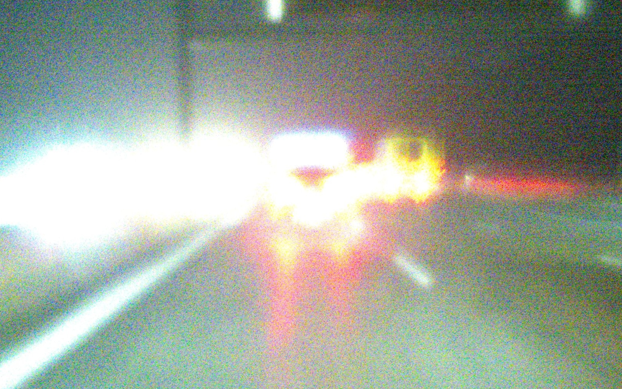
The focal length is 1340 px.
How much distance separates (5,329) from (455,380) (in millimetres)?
4834

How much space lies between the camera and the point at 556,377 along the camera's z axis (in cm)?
1005

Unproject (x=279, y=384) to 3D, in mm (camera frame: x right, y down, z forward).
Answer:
(-223, 1327, 9459)

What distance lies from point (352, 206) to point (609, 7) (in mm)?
27267

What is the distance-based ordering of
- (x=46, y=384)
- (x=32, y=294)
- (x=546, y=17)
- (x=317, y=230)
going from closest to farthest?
(x=46, y=384) < (x=32, y=294) < (x=317, y=230) < (x=546, y=17)

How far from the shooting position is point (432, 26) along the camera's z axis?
54.4 metres

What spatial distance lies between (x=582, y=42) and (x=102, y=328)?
4395 cm

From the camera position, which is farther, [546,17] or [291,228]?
[546,17]

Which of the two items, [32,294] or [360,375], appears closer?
[360,375]

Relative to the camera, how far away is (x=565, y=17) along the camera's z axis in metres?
54.3

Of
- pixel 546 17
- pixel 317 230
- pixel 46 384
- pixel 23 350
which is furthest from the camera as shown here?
pixel 546 17

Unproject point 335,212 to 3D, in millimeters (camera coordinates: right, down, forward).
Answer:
(547, 399, 30078)

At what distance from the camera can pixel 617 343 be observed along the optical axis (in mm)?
11908

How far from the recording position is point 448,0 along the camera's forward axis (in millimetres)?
54205

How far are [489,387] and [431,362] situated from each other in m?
1.43

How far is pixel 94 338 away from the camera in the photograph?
12319 millimetres

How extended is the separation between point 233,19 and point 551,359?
4457cm

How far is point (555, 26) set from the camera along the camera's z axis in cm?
5451

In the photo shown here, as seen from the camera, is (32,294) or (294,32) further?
(294,32)

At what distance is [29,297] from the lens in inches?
582

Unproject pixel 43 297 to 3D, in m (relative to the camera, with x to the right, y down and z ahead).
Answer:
(-3.08, 1.18, 15.48)

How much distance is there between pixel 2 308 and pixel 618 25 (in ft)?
145

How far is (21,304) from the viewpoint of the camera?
556 inches
